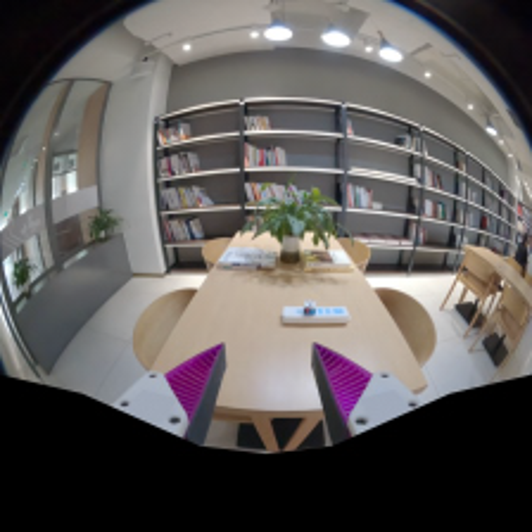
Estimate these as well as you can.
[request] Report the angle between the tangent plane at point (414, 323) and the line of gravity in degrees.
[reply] 31°.
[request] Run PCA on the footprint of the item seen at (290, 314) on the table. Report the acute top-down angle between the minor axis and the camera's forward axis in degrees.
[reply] 5°.
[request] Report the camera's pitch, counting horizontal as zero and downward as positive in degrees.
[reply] 25°.
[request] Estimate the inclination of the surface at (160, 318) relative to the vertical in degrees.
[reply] 34°.
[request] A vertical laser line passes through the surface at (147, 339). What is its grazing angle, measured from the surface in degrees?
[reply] 32°.
